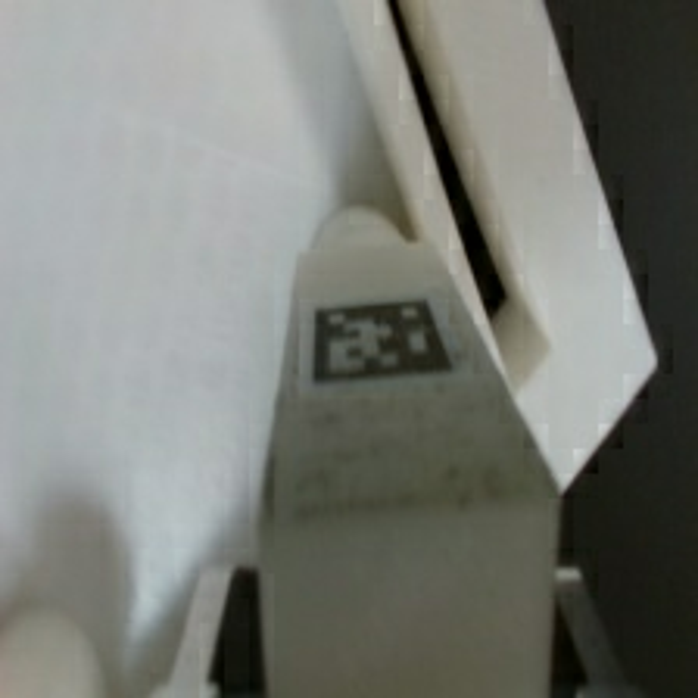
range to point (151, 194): 128 millimeters
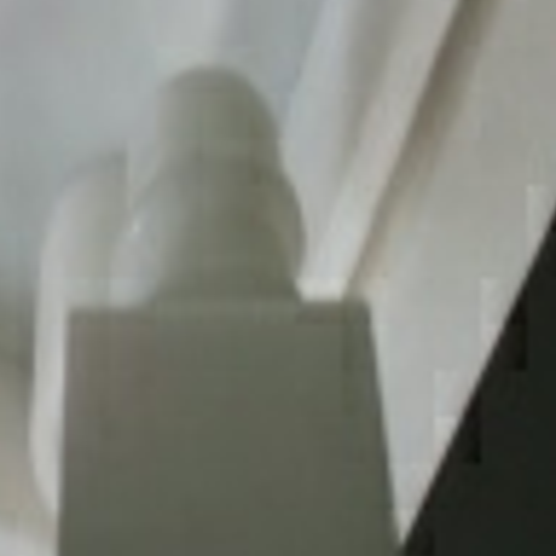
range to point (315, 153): 151 millimeters
